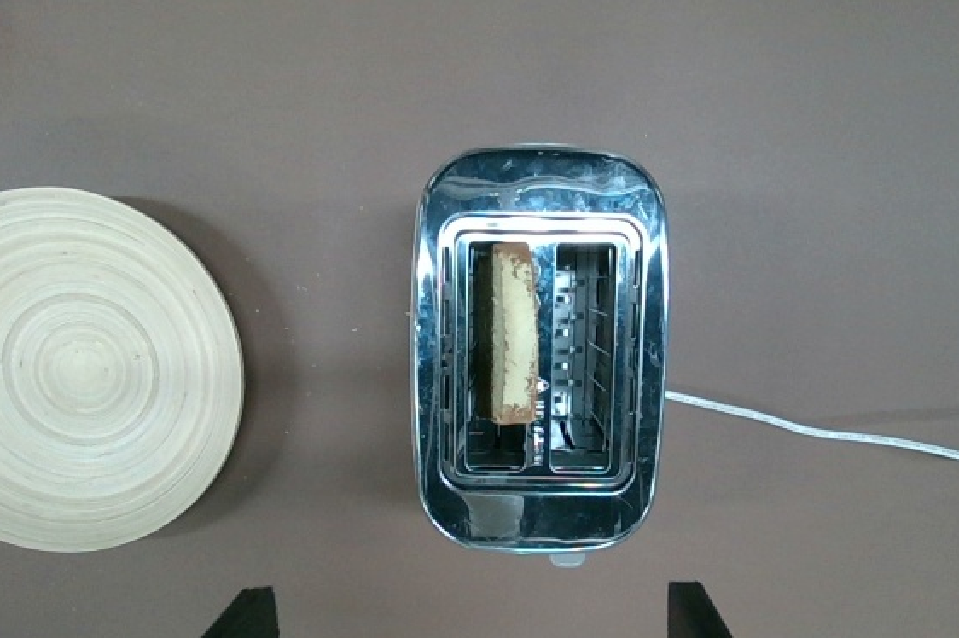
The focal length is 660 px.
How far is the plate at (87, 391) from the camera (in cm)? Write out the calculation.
Actual span ≈ 29.4 cm
Edges: (106, 198), (106, 548)
Span in the image = 548 − 198 = 350 px
Distance = focal length × actual span / span in the image = 660 × 29.4 / 350 = 55.4 cm
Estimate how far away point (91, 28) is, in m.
0.546
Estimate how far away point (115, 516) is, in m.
0.562
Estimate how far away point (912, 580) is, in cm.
60.6
